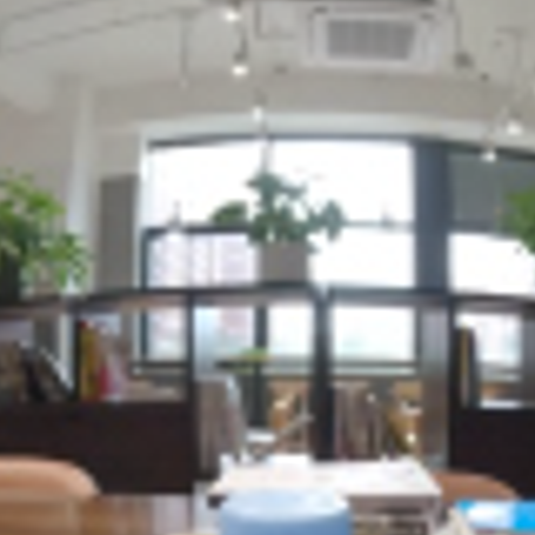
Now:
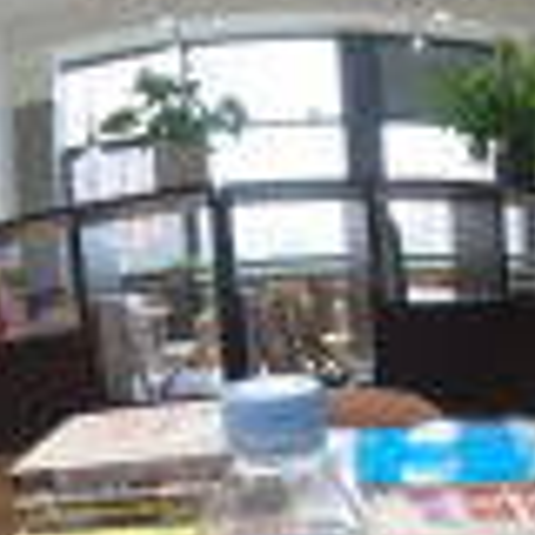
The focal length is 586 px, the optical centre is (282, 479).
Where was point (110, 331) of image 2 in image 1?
[208, 407]
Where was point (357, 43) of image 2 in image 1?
[431, 149]
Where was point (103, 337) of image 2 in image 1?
[202, 413]
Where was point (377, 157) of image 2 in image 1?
[445, 265]
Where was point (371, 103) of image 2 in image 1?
[441, 211]
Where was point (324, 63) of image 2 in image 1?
[400, 168]
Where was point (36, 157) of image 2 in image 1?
[117, 231]
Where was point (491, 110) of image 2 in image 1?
out of view
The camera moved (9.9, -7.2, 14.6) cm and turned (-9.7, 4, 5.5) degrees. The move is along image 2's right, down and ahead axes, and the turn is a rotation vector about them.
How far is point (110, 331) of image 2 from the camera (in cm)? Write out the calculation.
In image 1: (208, 407)
Lens distortion: too large to triangulate
Estimated depth ≈ 153.0 cm
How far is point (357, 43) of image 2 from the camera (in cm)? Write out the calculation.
In image 1: (431, 149)
Lens distortion: too large to triangulate
Estimated depth ≈ 491.6 cm
